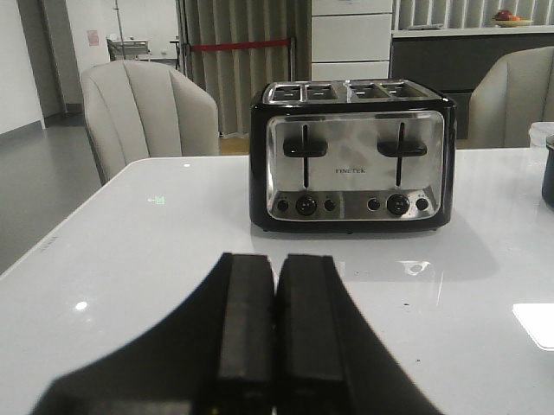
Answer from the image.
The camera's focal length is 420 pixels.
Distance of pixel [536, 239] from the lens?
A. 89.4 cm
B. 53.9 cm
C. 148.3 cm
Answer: B
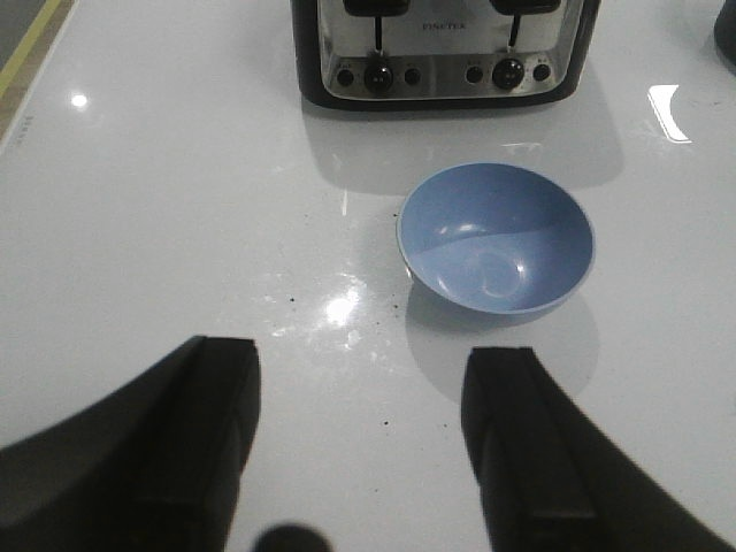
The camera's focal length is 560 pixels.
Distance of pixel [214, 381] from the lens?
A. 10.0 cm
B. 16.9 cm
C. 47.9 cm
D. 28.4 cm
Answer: A
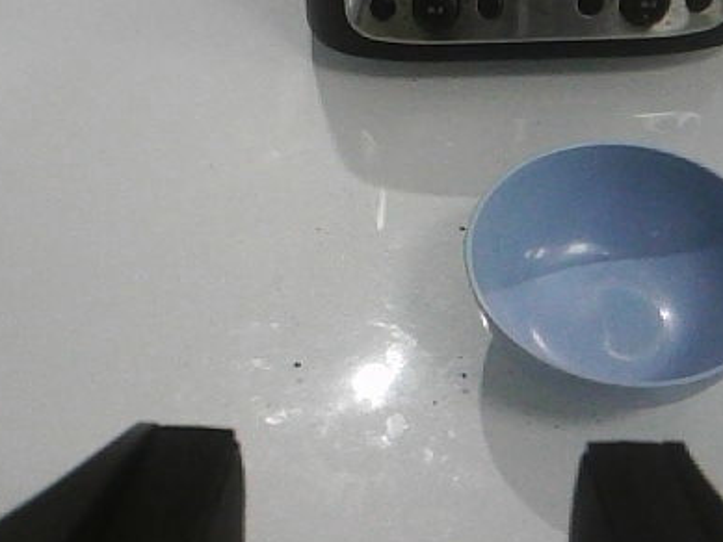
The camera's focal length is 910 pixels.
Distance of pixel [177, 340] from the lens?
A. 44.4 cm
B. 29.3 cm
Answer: A
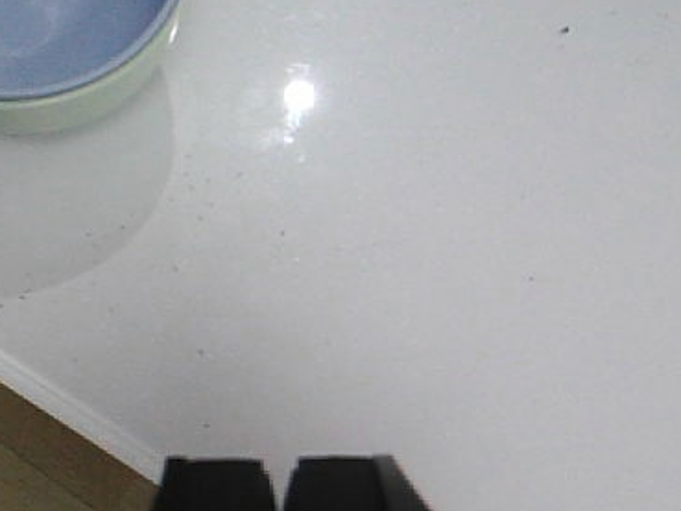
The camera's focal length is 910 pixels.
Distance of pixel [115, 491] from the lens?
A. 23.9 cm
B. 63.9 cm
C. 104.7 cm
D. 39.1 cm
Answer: C
